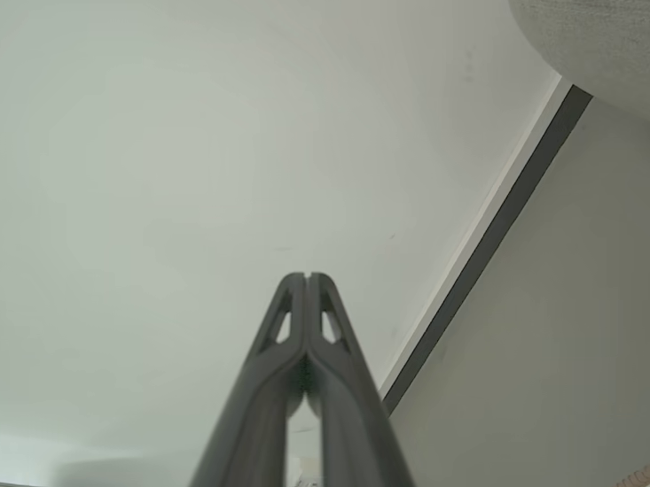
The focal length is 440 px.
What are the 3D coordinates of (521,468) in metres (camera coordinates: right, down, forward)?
(0.287, 0.330, 0.624)

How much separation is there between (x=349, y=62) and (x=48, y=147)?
0.439 m

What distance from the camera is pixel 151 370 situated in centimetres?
85.3

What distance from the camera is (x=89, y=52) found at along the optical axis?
550 millimetres

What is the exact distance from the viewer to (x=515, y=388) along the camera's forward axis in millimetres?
674

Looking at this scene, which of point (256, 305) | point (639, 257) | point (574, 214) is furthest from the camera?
point (256, 305)

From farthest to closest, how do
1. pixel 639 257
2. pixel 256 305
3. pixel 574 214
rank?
1. pixel 256 305
2. pixel 574 214
3. pixel 639 257

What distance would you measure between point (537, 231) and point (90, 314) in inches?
30.69

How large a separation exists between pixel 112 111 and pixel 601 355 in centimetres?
72.2

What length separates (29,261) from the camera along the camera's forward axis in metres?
0.690

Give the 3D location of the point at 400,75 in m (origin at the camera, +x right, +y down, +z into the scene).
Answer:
(0.104, -0.234, 0.614)

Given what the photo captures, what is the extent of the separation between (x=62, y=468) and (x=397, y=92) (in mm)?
1096

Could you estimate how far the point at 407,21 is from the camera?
0.580m

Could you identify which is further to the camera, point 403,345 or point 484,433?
point 403,345

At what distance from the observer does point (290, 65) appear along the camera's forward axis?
1.936 feet

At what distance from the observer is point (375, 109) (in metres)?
0.635

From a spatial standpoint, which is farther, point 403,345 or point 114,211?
point 403,345

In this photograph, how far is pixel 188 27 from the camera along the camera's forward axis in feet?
1.804

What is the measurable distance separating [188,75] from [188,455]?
2.823 ft

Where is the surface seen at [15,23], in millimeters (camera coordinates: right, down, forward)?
(-381, -272, 520)

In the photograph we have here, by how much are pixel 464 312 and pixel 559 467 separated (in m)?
0.322

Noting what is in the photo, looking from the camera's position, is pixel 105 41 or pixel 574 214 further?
pixel 574 214

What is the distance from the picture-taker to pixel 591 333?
1.875 feet
